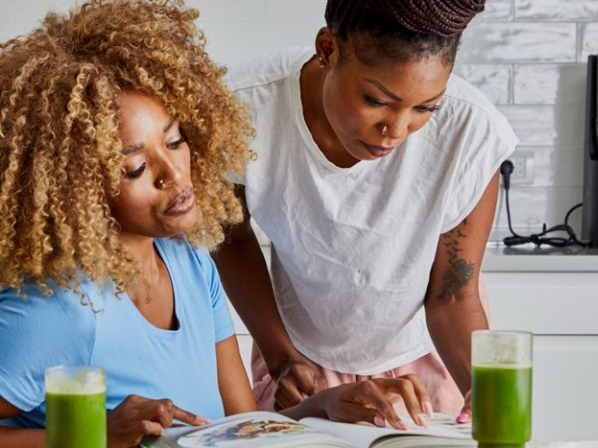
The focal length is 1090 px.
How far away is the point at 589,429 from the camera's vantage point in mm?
2643

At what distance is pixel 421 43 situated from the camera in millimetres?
1454

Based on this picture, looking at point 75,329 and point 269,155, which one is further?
point 269,155

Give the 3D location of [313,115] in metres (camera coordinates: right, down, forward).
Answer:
(0.02, -0.18, 1.78)

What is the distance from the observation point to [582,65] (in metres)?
3.21

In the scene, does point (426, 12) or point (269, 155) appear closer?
point (426, 12)

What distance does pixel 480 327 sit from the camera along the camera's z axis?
5.94 ft

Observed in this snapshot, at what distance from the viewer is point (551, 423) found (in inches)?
104

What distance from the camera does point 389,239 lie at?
180 centimetres

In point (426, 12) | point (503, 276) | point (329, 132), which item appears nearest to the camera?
point (426, 12)

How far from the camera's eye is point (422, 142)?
1.78 meters

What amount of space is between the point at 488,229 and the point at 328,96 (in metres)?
0.40

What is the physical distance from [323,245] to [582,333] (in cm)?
107

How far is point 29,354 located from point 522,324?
5.03 ft

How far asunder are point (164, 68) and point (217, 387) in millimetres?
483

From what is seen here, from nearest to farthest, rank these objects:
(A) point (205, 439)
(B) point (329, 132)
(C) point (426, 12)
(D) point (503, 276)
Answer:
(A) point (205, 439) < (C) point (426, 12) < (B) point (329, 132) < (D) point (503, 276)

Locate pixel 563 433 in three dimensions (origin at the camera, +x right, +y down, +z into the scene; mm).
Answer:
(638, 506, 2631)

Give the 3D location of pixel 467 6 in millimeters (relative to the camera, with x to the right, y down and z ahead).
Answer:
(222, -288, 1441)

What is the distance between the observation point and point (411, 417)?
131 cm

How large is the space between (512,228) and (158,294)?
182cm

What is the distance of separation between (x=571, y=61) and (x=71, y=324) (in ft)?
7.24

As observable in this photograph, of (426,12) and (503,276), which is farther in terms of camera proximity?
(503,276)

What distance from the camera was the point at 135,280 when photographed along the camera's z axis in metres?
1.47
